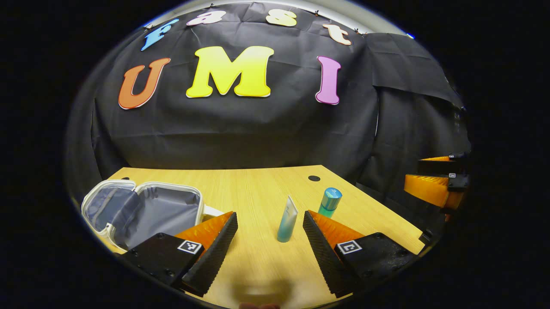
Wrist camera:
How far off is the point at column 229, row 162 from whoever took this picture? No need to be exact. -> 55 centimeters
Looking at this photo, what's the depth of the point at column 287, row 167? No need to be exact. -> 63 centimeters
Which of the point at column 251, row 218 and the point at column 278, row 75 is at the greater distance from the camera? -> The point at column 278, row 75
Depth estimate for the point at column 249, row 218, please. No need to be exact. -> 31 centimeters
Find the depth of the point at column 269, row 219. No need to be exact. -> 31 centimeters
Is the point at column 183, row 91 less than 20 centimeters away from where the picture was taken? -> No
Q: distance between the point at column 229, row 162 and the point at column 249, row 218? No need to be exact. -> 32 centimeters
